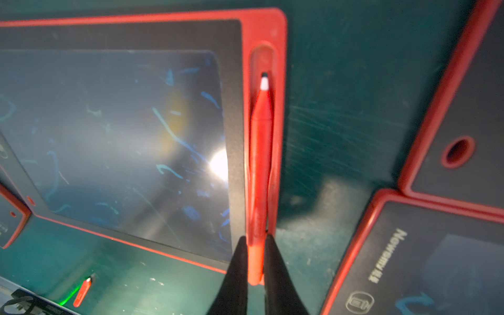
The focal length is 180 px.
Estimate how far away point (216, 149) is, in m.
0.088
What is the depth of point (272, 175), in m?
0.082
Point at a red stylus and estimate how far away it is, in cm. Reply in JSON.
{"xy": [261, 121], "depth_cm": 7.0}
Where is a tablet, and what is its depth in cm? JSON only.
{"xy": [125, 94], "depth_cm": 8.9}
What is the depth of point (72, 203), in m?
0.146
